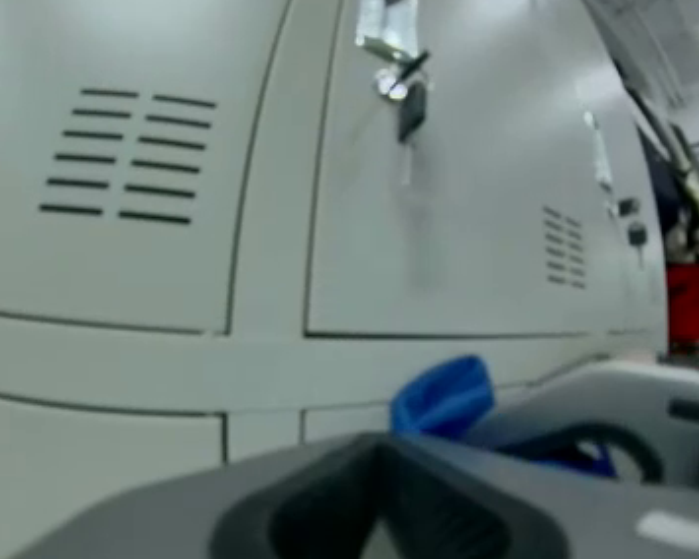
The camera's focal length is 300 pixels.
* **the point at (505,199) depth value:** 18.4 cm
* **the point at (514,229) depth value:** 18.4 cm
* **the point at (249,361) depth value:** 11.5 cm
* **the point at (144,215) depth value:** 10.6 cm
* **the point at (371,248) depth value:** 14.1 cm
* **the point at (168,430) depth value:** 9.9 cm
